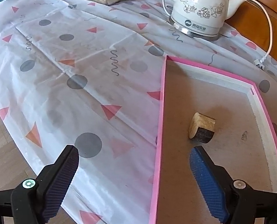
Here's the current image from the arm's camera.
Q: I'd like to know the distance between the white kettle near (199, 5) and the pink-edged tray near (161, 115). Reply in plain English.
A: Between the white kettle near (199, 5) and the pink-edged tray near (161, 115), the distance is 33.4 centimetres.
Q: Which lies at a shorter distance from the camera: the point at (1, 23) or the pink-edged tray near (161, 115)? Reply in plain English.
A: Between the pink-edged tray near (161, 115) and the point at (1, 23), the nearer to the camera turns out to be the pink-edged tray near (161, 115).
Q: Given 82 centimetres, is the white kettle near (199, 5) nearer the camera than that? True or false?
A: true
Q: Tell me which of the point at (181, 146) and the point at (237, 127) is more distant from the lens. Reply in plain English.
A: From the camera's viewpoint, the farther of the point at (181, 146) and the point at (237, 127) is the point at (237, 127).
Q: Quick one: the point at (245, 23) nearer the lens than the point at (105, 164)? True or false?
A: false
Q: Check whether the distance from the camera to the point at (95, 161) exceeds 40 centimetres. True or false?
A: false
